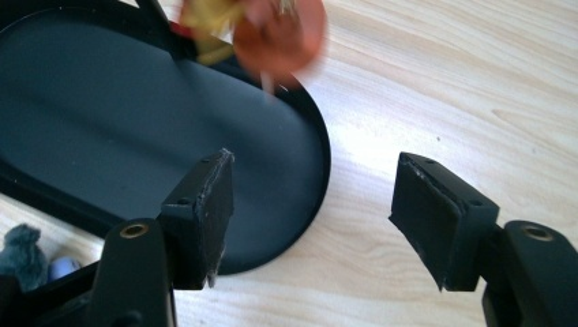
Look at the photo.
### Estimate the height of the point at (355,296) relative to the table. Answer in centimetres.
Its height is 0.0 cm.

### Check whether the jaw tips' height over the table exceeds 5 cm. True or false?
true

